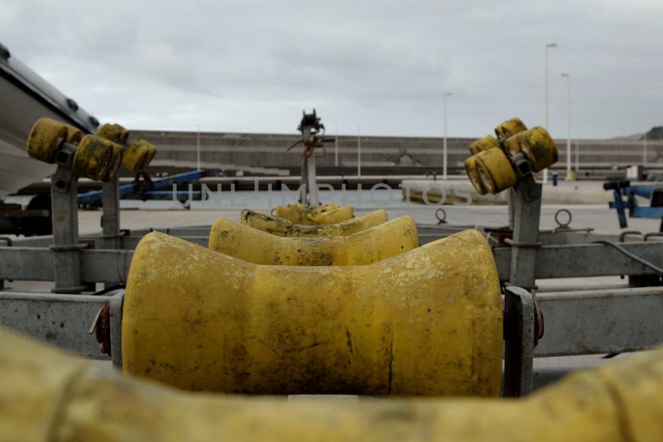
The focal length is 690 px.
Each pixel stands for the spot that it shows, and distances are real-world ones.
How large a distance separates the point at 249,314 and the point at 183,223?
1187 centimetres

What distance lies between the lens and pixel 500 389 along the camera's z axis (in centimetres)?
156

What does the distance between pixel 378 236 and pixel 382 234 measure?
1 cm

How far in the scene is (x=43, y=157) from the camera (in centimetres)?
386

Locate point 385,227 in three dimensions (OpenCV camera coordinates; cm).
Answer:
(16, 2, 210)

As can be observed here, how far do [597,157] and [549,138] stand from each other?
5246 cm

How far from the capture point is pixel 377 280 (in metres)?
1.38

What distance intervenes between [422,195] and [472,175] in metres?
18.1

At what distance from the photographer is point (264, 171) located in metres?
39.2

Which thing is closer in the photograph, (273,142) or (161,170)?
(161,170)

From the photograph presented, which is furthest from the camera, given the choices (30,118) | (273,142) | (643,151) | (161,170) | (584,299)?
(643,151)

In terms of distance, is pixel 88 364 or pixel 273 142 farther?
pixel 273 142

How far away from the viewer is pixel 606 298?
6.88ft

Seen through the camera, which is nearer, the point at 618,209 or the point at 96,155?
the point at 96,155

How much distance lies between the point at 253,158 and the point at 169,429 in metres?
41.1

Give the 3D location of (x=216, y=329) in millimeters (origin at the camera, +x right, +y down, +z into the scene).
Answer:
(-217, 205, 1316)

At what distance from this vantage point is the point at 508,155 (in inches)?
148

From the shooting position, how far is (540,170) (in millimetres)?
3807

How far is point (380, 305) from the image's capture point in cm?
134

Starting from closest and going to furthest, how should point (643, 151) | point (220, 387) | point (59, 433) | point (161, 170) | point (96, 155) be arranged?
point (59, 433), point (220, 387), point (96, 155), point (161, 170), point (643, 151)

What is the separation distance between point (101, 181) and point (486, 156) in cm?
249

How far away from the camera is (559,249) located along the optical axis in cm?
392

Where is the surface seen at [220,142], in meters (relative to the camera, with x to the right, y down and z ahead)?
(-6.60, -4.67, 40.95)
